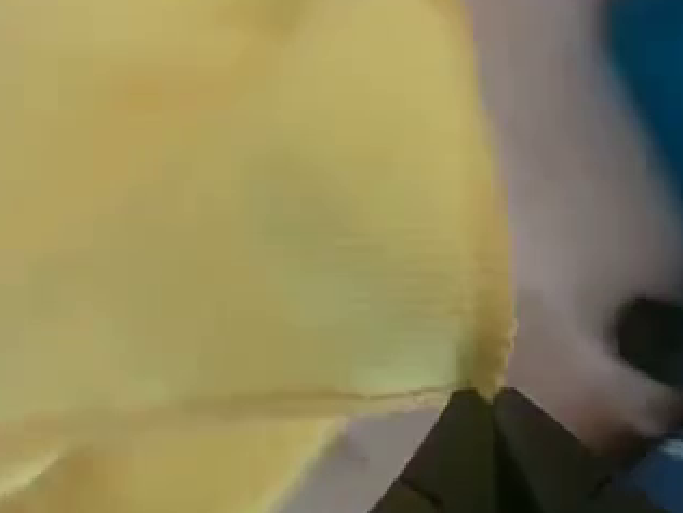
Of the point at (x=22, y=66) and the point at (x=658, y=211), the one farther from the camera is the point at (x=658, y=211).
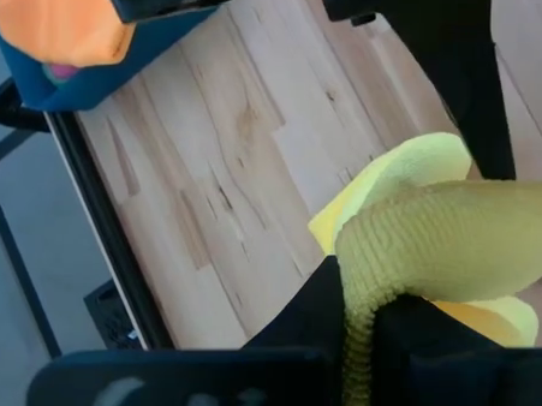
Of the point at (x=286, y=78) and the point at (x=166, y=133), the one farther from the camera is the point at (x=166, y=133).
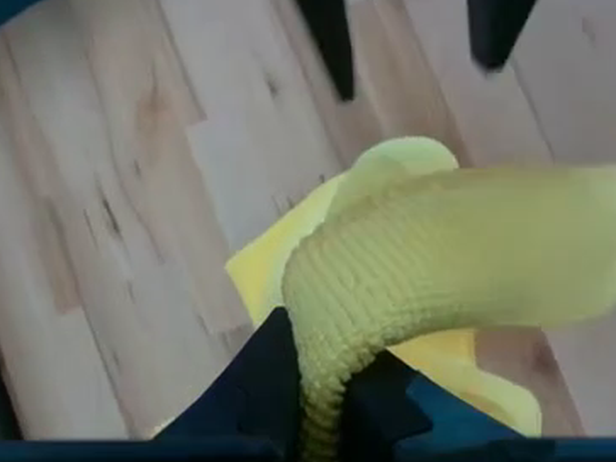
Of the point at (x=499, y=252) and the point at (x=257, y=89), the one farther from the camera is the point at (x=257, y=89).
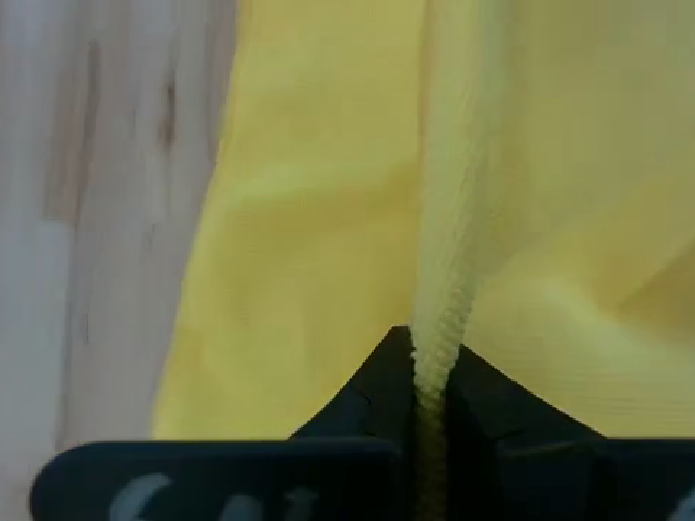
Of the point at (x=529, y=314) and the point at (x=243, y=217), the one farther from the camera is the point at (x=243, y=217).
